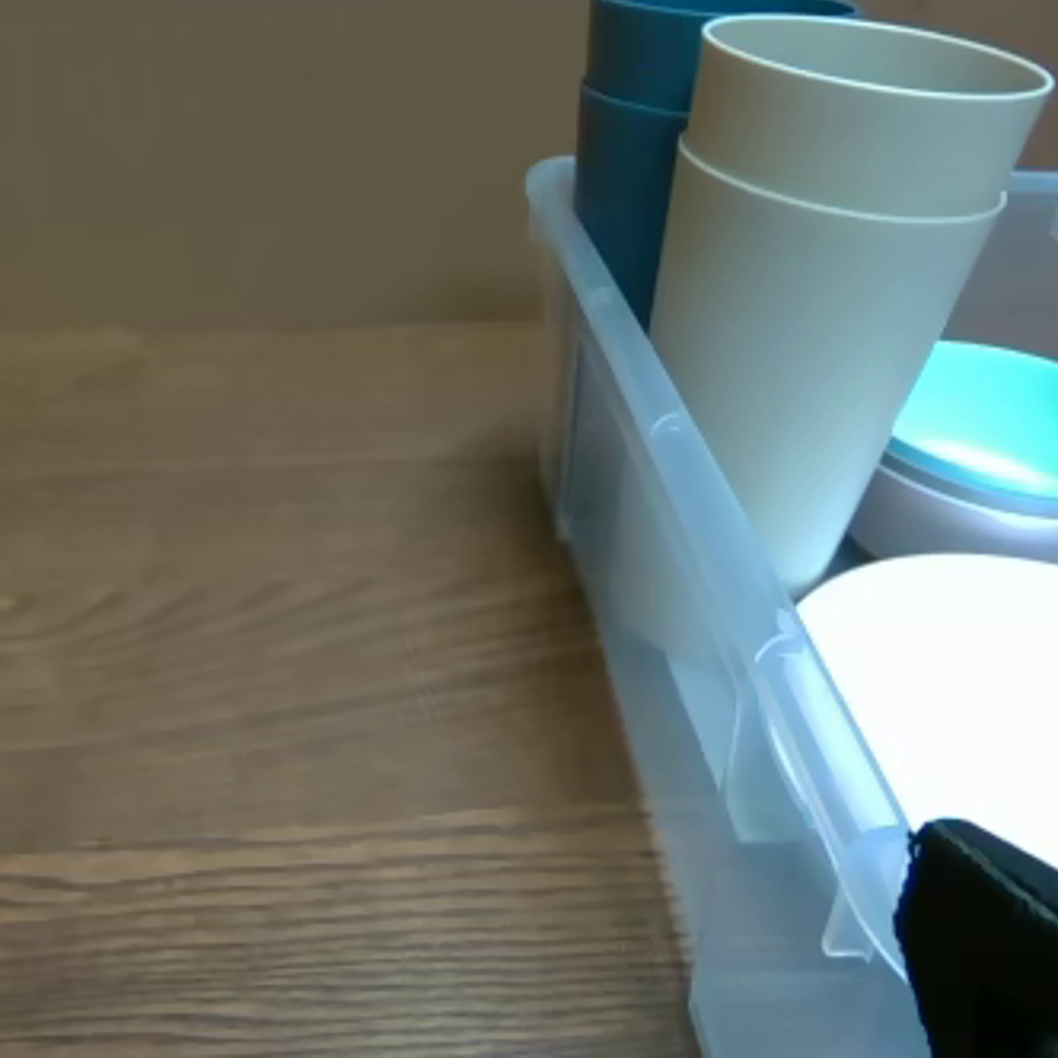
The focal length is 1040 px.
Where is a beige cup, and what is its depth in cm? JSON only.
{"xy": [868, 116], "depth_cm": 24.9}
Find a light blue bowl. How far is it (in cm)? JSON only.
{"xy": [1018, 431], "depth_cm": 42.5}
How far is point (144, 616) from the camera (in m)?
0.386
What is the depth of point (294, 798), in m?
0.316
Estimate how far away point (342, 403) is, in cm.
53.4
